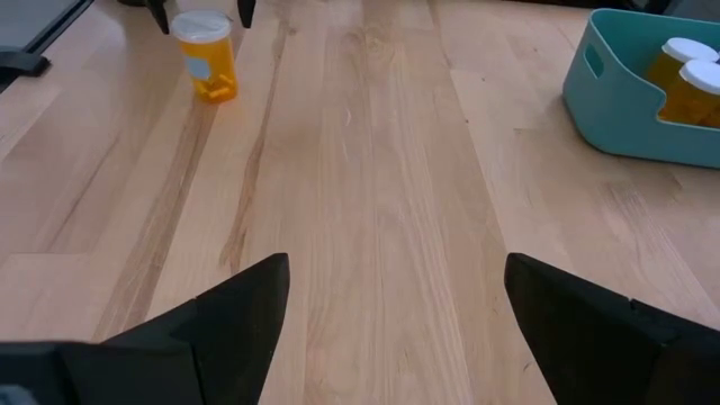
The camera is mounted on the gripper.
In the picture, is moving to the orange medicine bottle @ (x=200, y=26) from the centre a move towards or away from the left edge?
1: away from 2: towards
2: towards
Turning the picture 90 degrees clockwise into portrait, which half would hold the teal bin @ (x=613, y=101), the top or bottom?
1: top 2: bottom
2: bottom
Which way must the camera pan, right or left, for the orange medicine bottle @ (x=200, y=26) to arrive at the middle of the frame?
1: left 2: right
1: left
